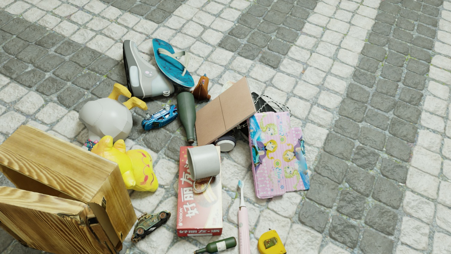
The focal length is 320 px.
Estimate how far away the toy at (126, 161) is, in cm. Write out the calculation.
Edge pixels: (104, 136), (155, 190)
Physical size parallel to the image plane ≈ 19.1 cm
Apparent size = sqrt((155 - 104)^2 + (190 - 136)^2) = 74 px
Depth = focal length * physical size / apparent size = 320 * 19.1 / 74 = 82.6 cm
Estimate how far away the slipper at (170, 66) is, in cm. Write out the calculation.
Edge pixels: (153, 39), (193, 87)
Physical size parallel to the image plane ≈ 21.0 cm
Apparent size = sqrt((193 - 153)^2 + (87 - 39)^2) = 62 px
Depth = focal length * physical size / apparent size = 320 * 21.0 / 62 = 108.4 cm
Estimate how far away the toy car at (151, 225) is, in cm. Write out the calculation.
Edge pixels: (131, 239), (170, 212)
Physical size parallel to the image plane ≈ 11.8 cm
Apparent size = sqrt((170 - 131)^2 + (239 - 212)^2) = 47 px
Depth = focal length * physical size / apparent size = 320 * 11.8 / 47 = 80.3 cm
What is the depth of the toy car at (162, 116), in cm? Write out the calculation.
Edge pixels: (142, 126), (177, 109)
Physical size parallel to the image plane ≈ 11.9 cm
Apparent size = sqrt((177 - 142)^2 + (126 - 109)^2) = 39 px
Depth = focal length * physical size / apparent size = 320 * 11.9 / 39 = 97.6 cm
